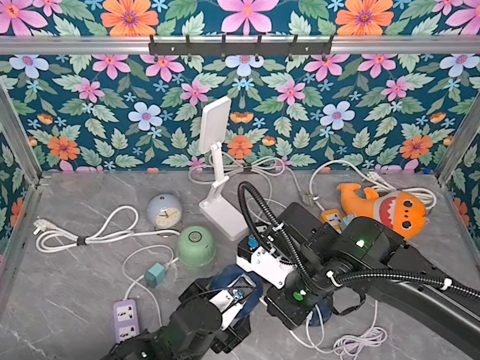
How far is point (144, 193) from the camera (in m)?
1.192
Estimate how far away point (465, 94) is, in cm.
106.9
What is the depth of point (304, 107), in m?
1.104
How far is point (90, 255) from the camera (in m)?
1.058
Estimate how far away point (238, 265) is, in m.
0.686
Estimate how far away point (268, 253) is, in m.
0.644
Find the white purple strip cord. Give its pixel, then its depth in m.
(121, 221), 1.115 m
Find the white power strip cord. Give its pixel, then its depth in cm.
(376, 180), 118.3 cm
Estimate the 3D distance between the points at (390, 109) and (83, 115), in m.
0.795
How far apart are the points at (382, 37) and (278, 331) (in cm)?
69.1
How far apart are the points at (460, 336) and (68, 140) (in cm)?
104.3
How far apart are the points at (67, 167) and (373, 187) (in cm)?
86.6
